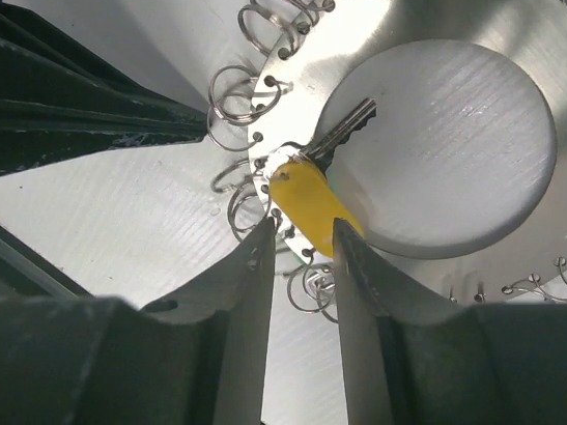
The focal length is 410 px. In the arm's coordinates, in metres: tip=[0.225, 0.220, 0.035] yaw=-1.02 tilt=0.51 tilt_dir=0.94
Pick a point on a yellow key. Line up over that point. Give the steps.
Yellow key: at (312, 199)
Where the gripper would land: (310, 209)
Offset right in the image ≈ 0.001 m
Offset up in the image ≈ 0.003 m
Image right, in the arm's axes = (cos(yaw), sin(yaw)) = (cos(-1.02), sin(-1.02)) = (0.523, -0.852)
Image up, in the arm's axes = (-sin(yaw), cos(yaw)) = (0.852, 0.523)
Move = offset right × image right + offset up × image up = 0.001 × (0.523, -0.852) + 0.003 × (0.852, 0.523) = (0.003, 0.001) m
Goal = tip + move = (0.225, 0.220) + (0.003, 0.001) = (0.228, 0.221) m
Length of the move = √(0.003² + 0.001²) = 0.003 m
Lined up already (within 0.02 m)? 0.003 < 0.02, so yes
